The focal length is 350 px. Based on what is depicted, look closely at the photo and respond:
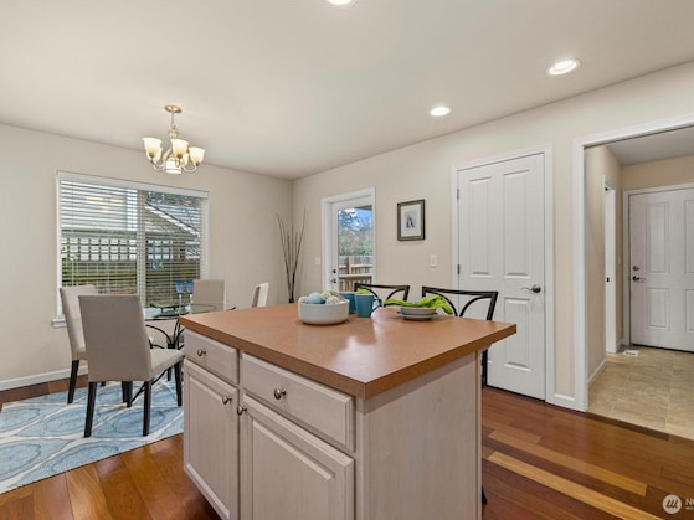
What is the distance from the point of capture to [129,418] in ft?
8.34

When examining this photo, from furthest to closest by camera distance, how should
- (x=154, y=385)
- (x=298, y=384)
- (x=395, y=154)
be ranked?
(x=395, y=154) > (x=154, y=385) > (x=298, y=384)

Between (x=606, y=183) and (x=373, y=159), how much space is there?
102 inches

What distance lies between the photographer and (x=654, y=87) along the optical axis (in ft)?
7.31

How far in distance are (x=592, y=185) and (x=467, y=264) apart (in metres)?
1.40

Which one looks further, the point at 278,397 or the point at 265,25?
the point at 265,25

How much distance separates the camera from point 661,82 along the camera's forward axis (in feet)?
7.24

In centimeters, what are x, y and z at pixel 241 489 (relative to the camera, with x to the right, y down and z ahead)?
(-38, 84, 128)

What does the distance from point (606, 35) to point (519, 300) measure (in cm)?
188

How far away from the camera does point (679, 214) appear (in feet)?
13.4

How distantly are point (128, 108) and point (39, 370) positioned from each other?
101 inches

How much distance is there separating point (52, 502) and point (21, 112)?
9.59ft

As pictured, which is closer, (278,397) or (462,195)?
(278,397)

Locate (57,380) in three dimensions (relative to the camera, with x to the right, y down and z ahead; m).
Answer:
(-2.77, 1.16, 3.44)

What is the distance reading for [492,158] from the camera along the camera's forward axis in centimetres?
303

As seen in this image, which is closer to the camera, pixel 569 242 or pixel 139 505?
pixel 139 505

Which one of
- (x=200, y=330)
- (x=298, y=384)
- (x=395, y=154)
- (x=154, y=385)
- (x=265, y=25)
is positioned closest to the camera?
(x=298, y=384)

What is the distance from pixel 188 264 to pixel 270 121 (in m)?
2.21

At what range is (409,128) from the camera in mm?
3257

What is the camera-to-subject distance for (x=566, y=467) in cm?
187

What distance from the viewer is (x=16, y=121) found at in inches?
122

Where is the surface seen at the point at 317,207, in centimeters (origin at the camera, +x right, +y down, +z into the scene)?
(-41, -73, 491)

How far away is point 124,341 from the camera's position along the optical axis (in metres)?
2.24
